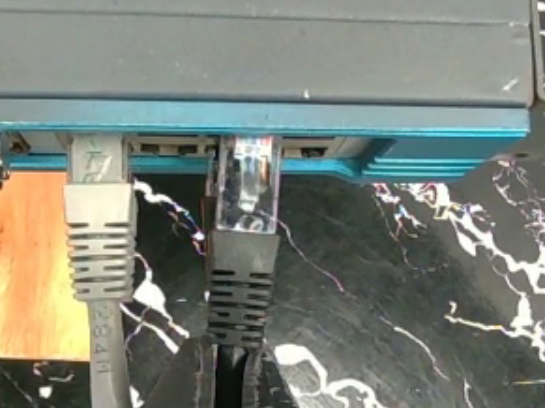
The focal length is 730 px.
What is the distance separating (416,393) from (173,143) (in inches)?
12.26

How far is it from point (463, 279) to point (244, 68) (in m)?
0.337

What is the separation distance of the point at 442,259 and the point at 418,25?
31.9 cm

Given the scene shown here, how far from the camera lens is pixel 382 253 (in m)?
0.441

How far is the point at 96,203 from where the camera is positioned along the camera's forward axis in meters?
0.139

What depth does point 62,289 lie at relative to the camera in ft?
1.328

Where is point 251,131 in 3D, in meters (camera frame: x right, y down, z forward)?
(-0.004, -0.013, 0.136)

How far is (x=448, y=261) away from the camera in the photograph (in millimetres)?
444

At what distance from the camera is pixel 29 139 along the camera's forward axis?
151 mm

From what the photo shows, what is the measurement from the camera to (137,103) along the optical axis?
13.2 centimetres

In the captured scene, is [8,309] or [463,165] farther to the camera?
[8,309]

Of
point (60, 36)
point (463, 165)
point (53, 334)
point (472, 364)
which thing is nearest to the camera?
point (60, 36)

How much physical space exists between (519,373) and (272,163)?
343 millimetres

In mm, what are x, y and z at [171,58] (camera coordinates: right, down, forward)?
(-18, -26, 133)

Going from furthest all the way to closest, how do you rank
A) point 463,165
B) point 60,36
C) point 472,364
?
point 472,364, point 463,165, point 60,36

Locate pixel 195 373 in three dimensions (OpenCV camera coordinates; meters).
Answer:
(-0.012, 0.027, 0.115)

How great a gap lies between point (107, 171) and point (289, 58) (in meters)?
0.040

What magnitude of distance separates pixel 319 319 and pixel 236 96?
12.10 inches

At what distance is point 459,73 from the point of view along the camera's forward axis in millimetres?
140

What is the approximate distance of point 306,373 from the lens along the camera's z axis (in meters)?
0.417

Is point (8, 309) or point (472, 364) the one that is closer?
point (8, 309)

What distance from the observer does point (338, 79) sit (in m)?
0.136
